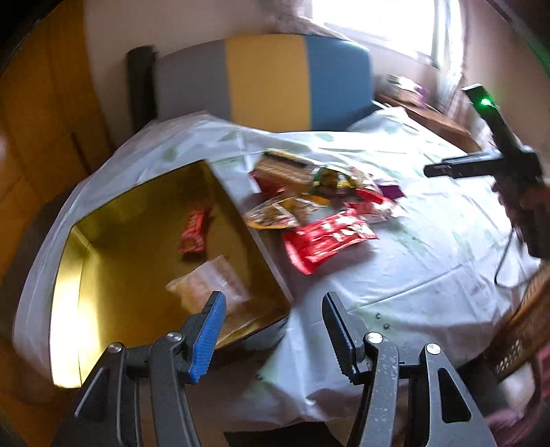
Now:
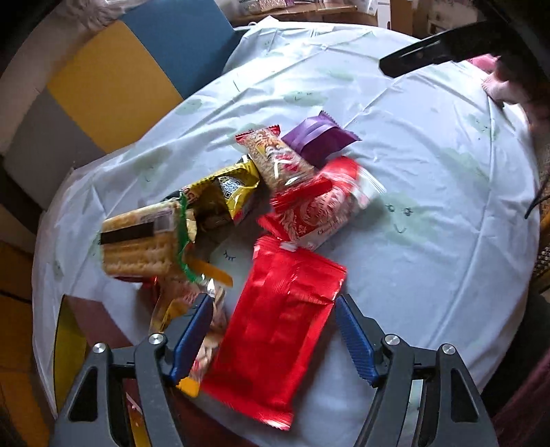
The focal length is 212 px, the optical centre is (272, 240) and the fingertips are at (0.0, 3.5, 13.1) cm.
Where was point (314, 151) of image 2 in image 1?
[384, 190]
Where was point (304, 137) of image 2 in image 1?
[382, 183]
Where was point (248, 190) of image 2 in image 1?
[348, 185]
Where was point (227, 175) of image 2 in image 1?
[343, 174]
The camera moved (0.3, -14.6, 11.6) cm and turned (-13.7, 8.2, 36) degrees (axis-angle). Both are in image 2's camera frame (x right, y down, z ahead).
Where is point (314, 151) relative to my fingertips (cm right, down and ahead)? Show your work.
Same point in image 1: (384, 190)
Lens distortion: too large to triangulate
Estimated depth ≈ 16.0 cm
Right of the camera ≈ 3.4 cm
Down from the camera ≈ -7.3 cm
Offset = (right, down, depth) − fingertips = (3.4, -7.3, 16.0) − (0.0, 3.5, 13.1) = (3.4, -10.8, 2.9) cm
Between the fingers? no
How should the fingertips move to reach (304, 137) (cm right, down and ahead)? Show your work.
Same point in image 1: (382, 183)
Lens distortion: too large to triangulate
Estimated depth ≈ 16.0 cm
Right of the camera ≈ 2.6 cm
Down from the camera ≈ -8.5 cm
Offset = (right, down, depth) − fingertips = (2.6, -8.5, 16.0) − (0.0, 3.5, 13.1) = (2.6, -12.0, 2.9) cm
Between the fingers? no
